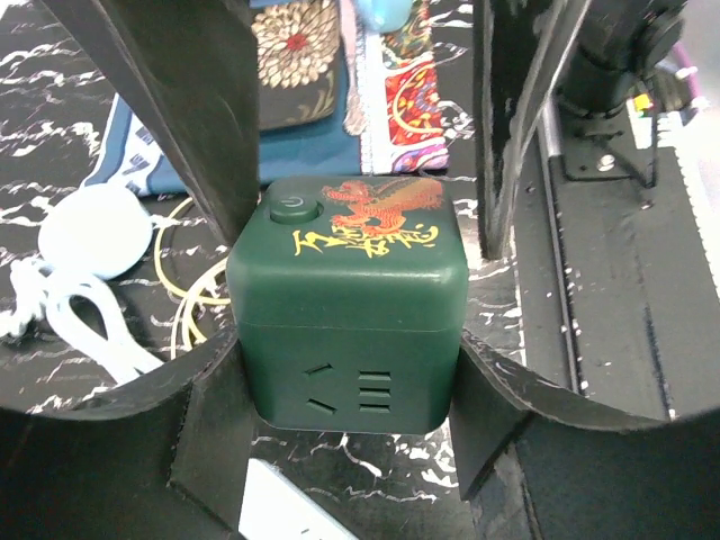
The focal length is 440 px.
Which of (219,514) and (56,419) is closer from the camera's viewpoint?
(56,419)

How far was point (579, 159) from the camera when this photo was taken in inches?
16.63

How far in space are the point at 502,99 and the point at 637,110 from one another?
1.497 ft

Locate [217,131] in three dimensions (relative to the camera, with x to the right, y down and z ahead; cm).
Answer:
(-3.9, -3.9, 11.8)

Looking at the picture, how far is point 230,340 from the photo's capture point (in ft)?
0.392

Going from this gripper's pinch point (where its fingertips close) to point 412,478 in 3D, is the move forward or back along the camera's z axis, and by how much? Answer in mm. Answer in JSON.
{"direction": "forward", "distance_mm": 190}

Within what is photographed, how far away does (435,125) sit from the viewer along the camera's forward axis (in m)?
0.451

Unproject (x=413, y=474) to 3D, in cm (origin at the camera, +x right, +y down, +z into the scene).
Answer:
(4.0, 15.6, 34.1)

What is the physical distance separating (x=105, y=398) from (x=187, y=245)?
1.292 feet

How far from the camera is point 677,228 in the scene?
1.273 ft

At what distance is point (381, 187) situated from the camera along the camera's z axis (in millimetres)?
129

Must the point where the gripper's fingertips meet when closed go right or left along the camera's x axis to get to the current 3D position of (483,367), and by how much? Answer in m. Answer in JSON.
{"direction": "right", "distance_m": 0.031}

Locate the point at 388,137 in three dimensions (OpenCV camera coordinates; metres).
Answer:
(0.029, -0.144, 0.462)

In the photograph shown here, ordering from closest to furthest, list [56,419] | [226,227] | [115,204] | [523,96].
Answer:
[56,419] → [523,96] → [226,227] → [115,204]

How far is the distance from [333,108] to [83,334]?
0.323m

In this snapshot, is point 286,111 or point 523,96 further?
point 286,111

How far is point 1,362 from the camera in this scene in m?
0.422

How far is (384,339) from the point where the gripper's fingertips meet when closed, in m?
0.047

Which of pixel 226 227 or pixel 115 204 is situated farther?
pixel 115 204

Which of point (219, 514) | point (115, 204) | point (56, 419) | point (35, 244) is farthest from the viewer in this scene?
point (35, 244)

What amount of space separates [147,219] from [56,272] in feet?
0.317

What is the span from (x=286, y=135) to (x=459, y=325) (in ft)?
1.397

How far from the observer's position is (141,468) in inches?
2.50

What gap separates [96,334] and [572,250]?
1.423 ft

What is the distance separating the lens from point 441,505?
330 mm

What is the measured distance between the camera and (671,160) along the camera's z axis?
41.7cm

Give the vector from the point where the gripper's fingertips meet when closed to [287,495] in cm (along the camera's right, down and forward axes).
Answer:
(-5.3, 14.3, 17.1)
